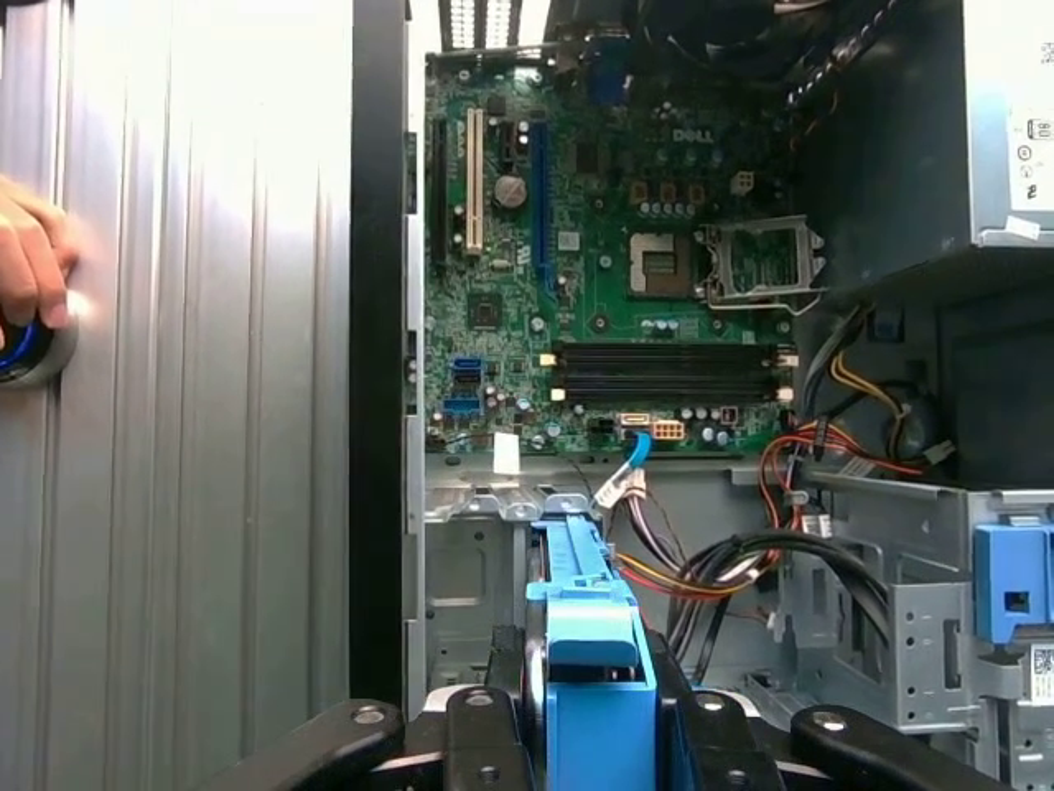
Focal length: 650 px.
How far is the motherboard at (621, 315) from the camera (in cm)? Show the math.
True size ≈ 22.9 cm
Endpoints: (620, 448), (625, 87)
Size in the image = √((625 - 620)² + (448 - 87)²) = 361 px
Depth = focal length × true size / size in the image = 650 × 22.9 / 361 = 41.2 cm
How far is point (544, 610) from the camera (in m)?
0.144
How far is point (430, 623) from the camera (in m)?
0.405
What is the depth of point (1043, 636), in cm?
26.7
